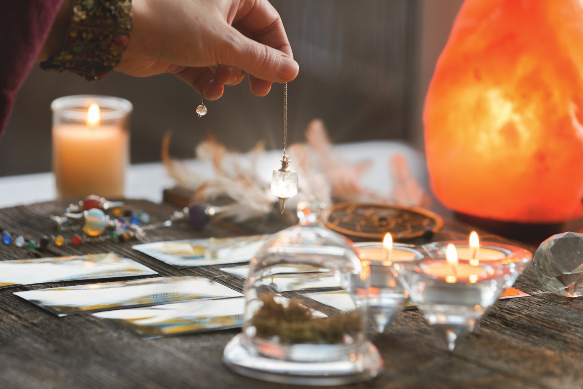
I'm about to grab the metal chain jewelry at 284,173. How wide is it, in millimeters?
Maybe 12 mm.
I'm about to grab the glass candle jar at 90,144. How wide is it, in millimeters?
Maybe 66 mm.
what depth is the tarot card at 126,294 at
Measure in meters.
I'd say 0.536 m.
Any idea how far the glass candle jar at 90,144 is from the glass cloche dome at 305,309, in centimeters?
Around 42.0 cm, point to point.
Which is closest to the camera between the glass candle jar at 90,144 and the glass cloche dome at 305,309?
That's the glass cloche dome.
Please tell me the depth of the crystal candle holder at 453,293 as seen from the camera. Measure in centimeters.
About 44.8 cm from the camera.
